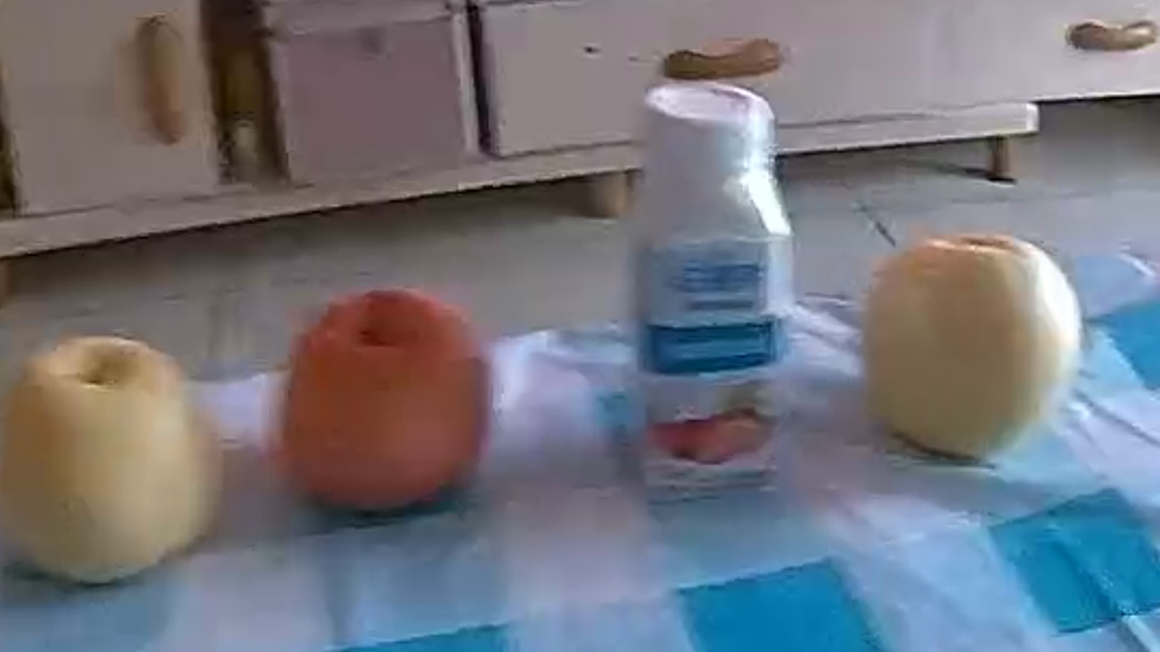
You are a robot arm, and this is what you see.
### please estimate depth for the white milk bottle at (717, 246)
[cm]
39.0

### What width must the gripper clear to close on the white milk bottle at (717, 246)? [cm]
5.0

